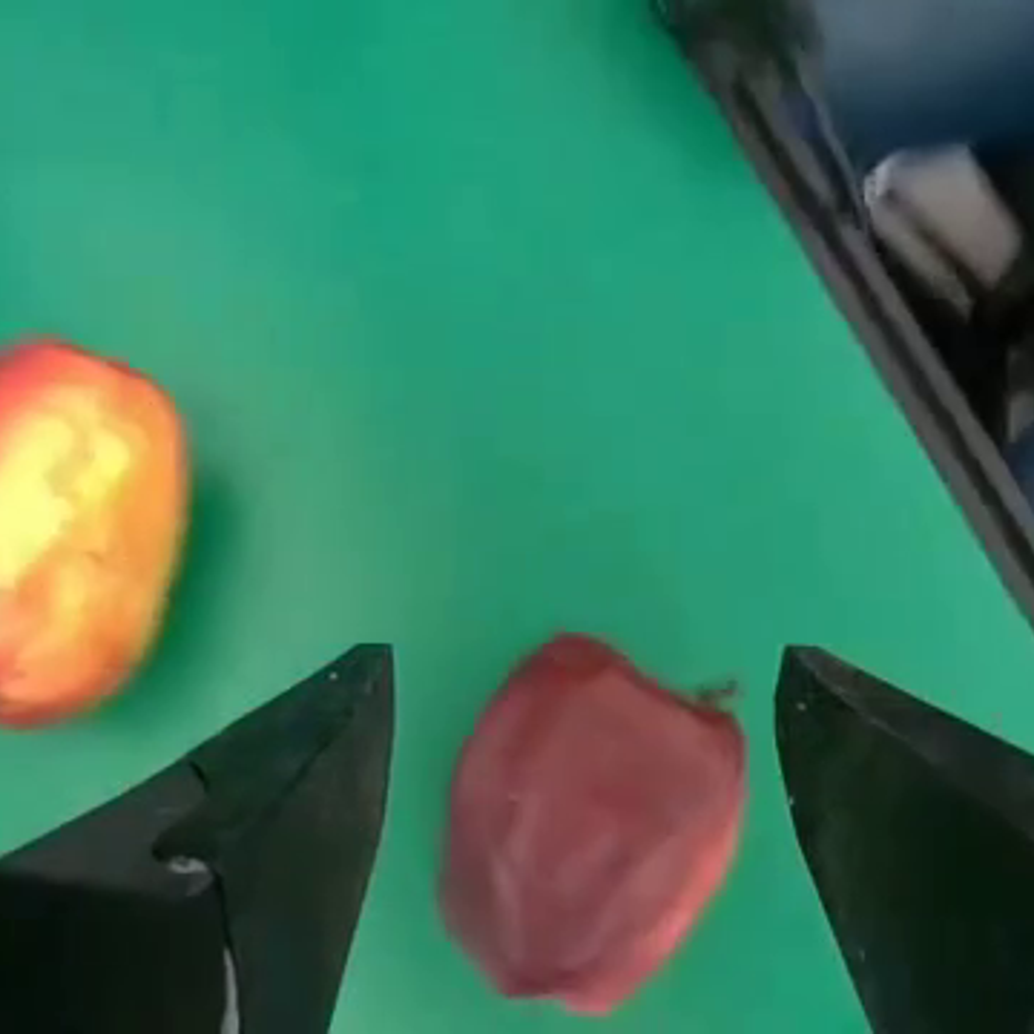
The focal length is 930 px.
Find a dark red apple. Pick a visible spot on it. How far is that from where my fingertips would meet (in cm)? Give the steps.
Where the fingertips would meet: at (591, 689), depth ≈ 11.0 cm
Dark red apple: at (590, 820), depth ≈ 18.9 cm
Forward = object depth - fingertip depth = 18.9 - 11.0 = 7.9 cm
Right of the fingertips ≈ 0.7 cm
Down from the fingertips ≈ 4.1 cm
Total distance = sqrt(forward^2 + right^2 + down^2) = sqrt(7.9^2 + 0.7^2 + 4.1^2) = 8.9 cm
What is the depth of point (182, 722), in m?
0.244
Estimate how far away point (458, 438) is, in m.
0.268
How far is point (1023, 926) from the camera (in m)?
0.063
